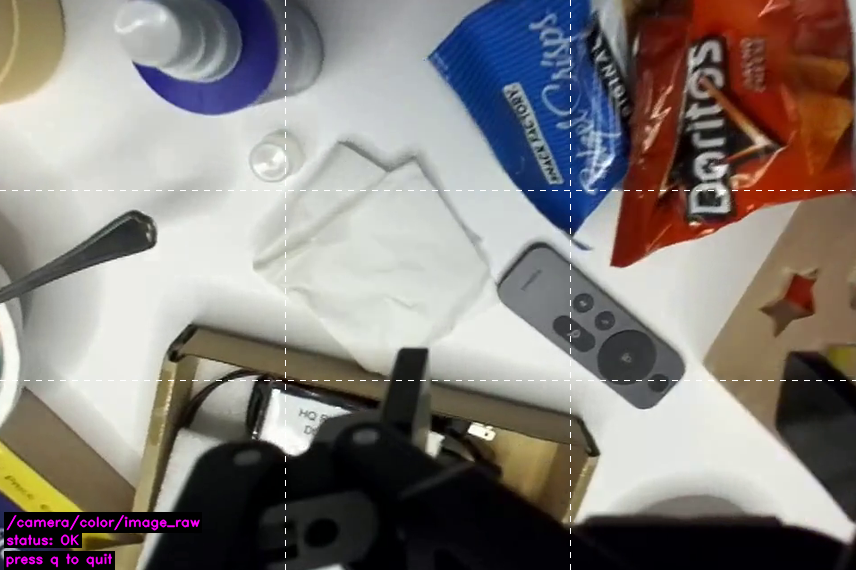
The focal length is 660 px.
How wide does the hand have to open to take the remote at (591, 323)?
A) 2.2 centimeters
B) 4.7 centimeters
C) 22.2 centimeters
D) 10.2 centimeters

B

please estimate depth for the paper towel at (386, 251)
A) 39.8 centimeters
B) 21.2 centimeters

A

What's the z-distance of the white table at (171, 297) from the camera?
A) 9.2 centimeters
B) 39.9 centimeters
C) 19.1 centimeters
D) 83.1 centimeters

B

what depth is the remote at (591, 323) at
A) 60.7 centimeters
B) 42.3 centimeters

B

